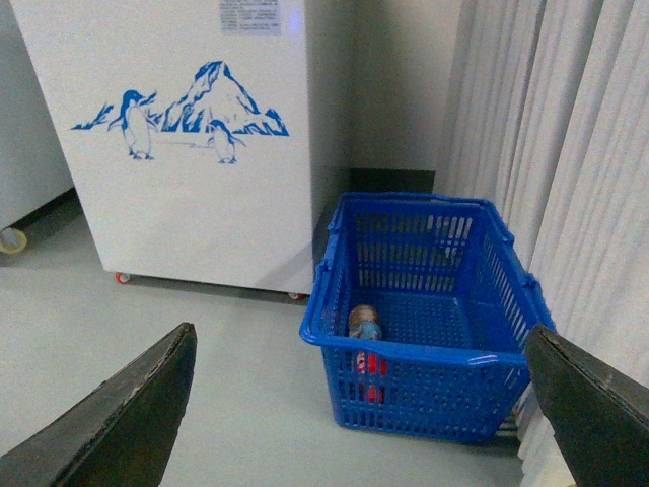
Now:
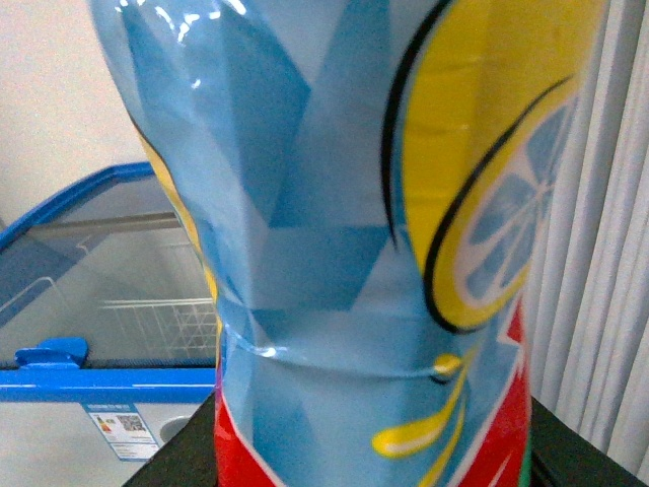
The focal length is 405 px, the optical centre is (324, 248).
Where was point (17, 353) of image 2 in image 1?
out of view
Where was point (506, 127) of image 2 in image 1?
out of view
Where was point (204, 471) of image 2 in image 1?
on the gripper
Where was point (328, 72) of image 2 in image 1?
out of view
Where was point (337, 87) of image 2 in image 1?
out of view
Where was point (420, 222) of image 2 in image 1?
out of view
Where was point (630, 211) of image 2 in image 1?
out of view
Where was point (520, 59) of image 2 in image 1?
out of view
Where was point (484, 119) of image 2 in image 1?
out of view
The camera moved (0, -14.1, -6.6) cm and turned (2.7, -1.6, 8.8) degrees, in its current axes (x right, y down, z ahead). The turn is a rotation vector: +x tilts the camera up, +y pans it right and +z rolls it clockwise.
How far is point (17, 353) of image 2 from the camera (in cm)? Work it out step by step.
Same point in image 1: out of view, so can't triangulate
Depth ≈ 47.7 cm
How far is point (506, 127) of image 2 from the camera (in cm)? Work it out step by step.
Same point in image 1: out of view, so can't triangulate
Depth ≈ 5.5 cm
